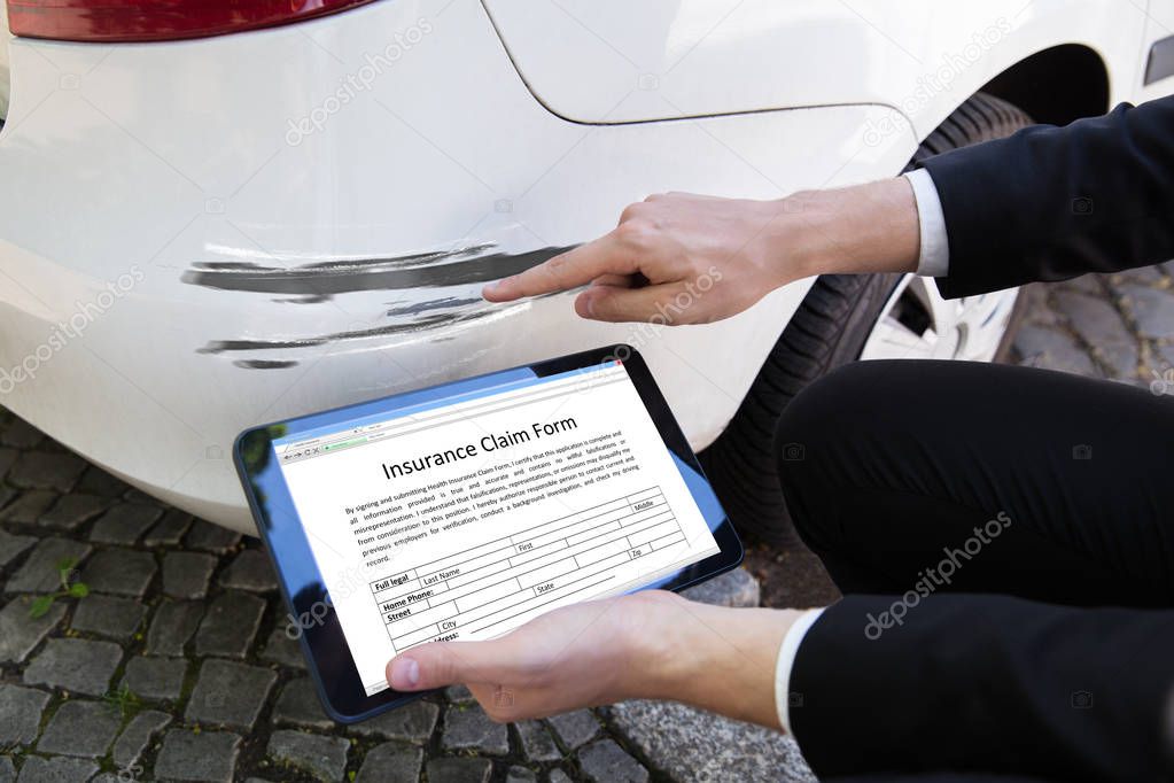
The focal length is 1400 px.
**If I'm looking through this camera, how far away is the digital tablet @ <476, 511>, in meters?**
About 0.886 meters.

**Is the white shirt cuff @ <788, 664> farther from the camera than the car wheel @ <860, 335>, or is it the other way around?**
The car wheel is further away.

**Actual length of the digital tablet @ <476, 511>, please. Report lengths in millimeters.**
Roughly 273 millimeters at its longest.

